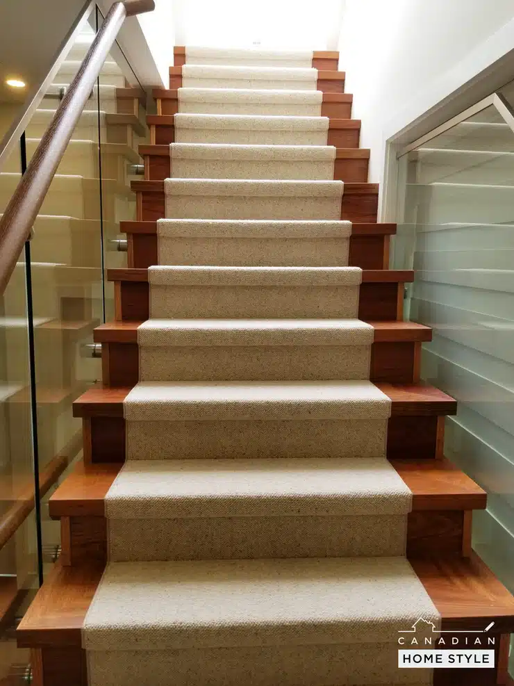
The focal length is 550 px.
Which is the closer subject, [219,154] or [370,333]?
[370,333]

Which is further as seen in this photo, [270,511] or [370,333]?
[370,333]

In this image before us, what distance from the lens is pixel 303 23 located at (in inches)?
159

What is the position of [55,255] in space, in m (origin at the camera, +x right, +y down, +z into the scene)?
(-0.64, -0.28, 1.75)

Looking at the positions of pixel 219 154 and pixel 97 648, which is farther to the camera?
pixel 219 154

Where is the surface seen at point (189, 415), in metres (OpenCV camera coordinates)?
(-0.21, 0.22, 1.67)

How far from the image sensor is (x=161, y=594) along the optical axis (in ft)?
4.35

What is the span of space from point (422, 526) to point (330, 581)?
0.31 meters

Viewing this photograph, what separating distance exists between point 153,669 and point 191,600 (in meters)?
0.17

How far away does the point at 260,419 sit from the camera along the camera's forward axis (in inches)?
66.4

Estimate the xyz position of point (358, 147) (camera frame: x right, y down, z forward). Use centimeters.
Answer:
(57, -110, 309)

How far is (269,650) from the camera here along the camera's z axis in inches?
50.5

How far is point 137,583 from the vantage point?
137 centimetres

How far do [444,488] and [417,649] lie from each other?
414mm

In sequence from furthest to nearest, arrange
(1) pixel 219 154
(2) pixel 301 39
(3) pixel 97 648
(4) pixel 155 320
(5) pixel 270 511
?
(2) pixel 301 39
(1) pixel 219 154
(4) pixel 155 320
(5) pixel 270 511
(3) pixel 97 648

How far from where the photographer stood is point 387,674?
131cm

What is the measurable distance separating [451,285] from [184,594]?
139 cm

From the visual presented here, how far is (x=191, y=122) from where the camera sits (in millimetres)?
2988

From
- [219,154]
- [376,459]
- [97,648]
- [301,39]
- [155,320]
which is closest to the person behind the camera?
[97,648]

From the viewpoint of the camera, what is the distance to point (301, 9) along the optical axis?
158 inches

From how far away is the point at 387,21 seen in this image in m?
2.62

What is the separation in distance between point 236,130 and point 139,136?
1.73 ft

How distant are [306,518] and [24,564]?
0.77m
